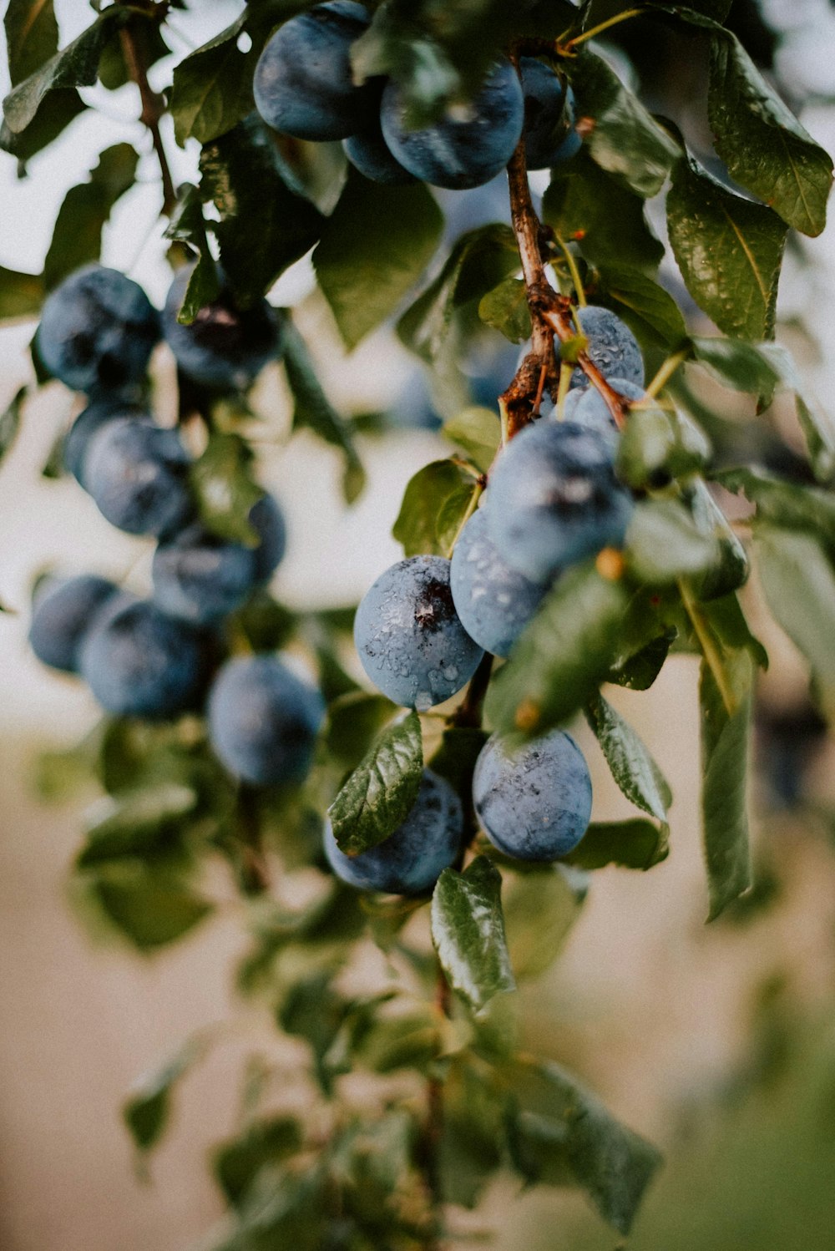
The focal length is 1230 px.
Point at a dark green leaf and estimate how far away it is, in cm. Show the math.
Location: (724, 784)
Edges: (724, 907), (726, 660)
Size in pixels = sqrt((726 - 724)^2 + (907 - 660)^2) = 247 px
True size ≈ 4.9 cm
Distance from the camera = focal length * true size / size in pixels = 1230 * 4.9 / 247 = 24.4 cm
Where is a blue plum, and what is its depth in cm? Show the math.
Location: (555, 499)
Edges: (530, 578), (579, 426)
Size in pixels = sqrt((579 - 530)^2 + (578 - 426)^2) = 160 px
True size ≈ 3.0 cm
Distance from the camera = focal length * true size / size in pixels = 1230 * 3.0 / 160 = 23.1 cm
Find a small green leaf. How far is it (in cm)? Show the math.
Location: (726, 251)
Edges: (684, 159), (765, 338)
Size in pixels = sqrt((765 - 684)^2 + (338 - 159)^2) = 196 px
True size ≈ 4.7 cm
Distance from the camera = focal length * true size / size in pixels = 1230 * 4.7 / 196 = 29.5 cm
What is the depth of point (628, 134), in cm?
26.7
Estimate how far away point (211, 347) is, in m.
0.354
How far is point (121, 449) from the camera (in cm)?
37.5
